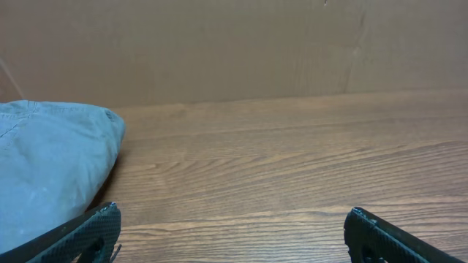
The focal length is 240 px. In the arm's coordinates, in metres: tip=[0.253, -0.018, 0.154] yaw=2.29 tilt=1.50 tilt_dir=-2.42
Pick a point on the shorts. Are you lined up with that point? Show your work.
Shorts: pixel (55, 172)
Going straight down, the gripper lands: below the image
Gap right in the image ≈ -0.194 m
Gap up in the image ≈ 0.130 m
Image right, in the arm's axes = (cos(yaw), sin(yaw)) = (cos(2.29), sin(2.29)) = (-0.659, 0.752)
Image up, in the arm's axes = (-sin(yaw), cos(yaw)) = (-0.752, -0.659)
Move = gap right · image right + gap up · image up = -0.194 · (-0.659, 0.752) + 0.130 · (-0.752, -0.659) = (0.030, -0.232) m
Goal = tip + move = (0.253, -0.018) + (0.030, -0.232) = (0.283, -0.250) m
Distance to move = √(0.030² + (-0.232)²) = 0.234 m
Lined up (within 0.02 m)? 0.234 ≥ 0.02, so no
